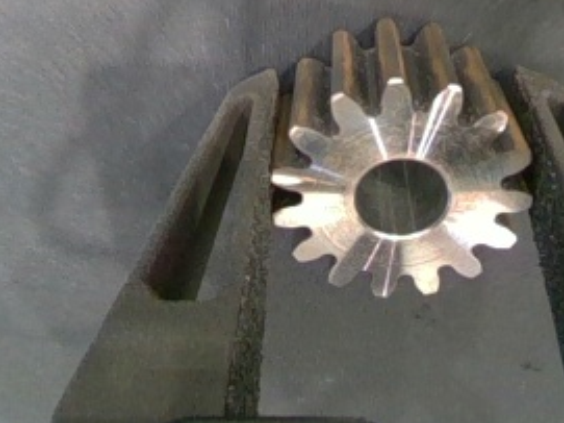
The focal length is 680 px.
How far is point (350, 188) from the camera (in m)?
0.107
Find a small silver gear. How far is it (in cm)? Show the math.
Pixel: (406, 196)
Opposite edges: (377, 295), (438, 27)
Size in pixels = √((438 - 377)² + (295 - 27)²) = 275 px
Physical size ≈ 4.7 cm
Distance from the camera = focal length × physical size / size in pixels = 680 × 4.7 / 275 = 11.6 cm
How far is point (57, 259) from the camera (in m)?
0.147
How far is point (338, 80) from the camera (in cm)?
10.4
